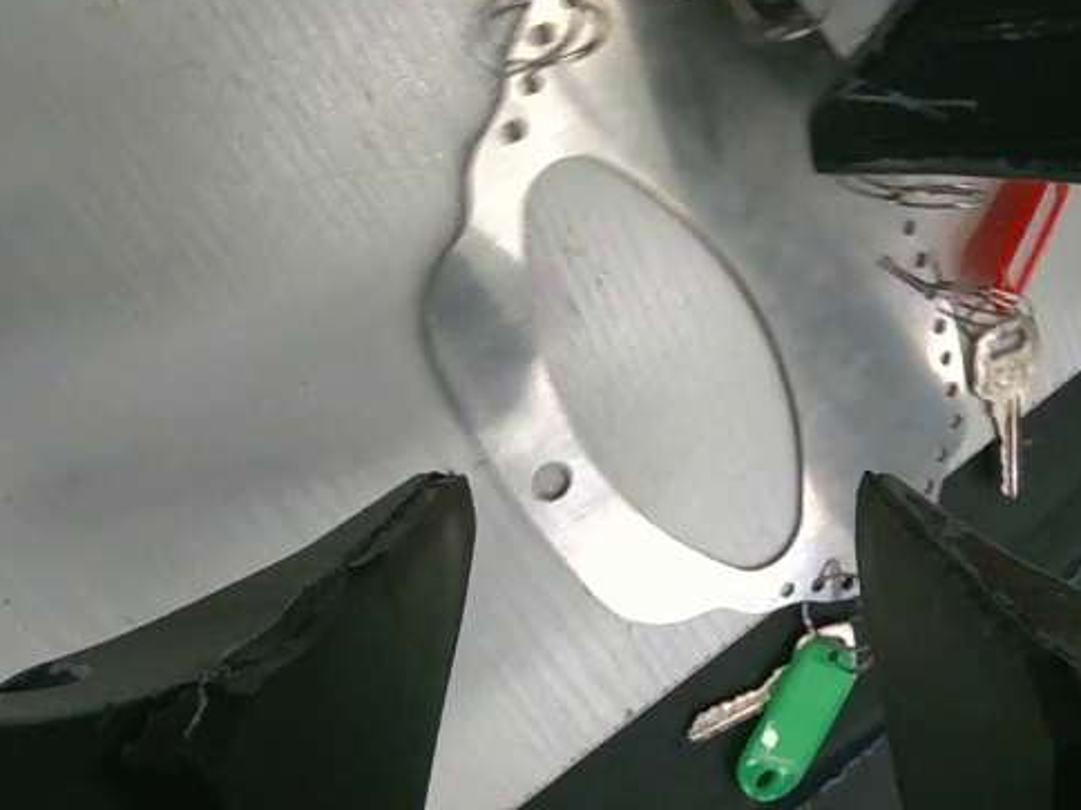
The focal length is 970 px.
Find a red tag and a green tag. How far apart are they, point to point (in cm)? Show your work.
Red tag: at (1008, 239), depth ≈ 24.9 cm
Green tag: at (818, 677), depth ≈ 25.7 cm
Offset in the image plane ≈ 12.4 cm
Depth offset = 25.7 - 24.9 = 0.8 cm
Straight-line distance = √(offset in the image plane² + depth offset²) = √(12.4² + 0.8²) = 12.4 cm
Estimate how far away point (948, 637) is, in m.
0.099
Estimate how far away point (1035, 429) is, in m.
0.281
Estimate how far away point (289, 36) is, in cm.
17.2
